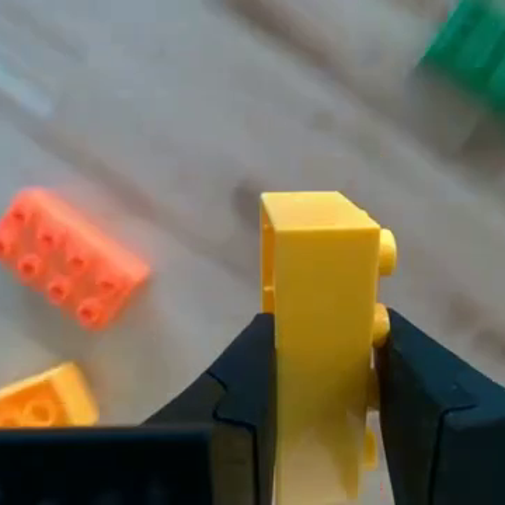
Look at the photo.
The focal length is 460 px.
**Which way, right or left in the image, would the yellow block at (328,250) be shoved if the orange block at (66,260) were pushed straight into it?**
right

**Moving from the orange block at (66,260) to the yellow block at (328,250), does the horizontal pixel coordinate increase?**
yes

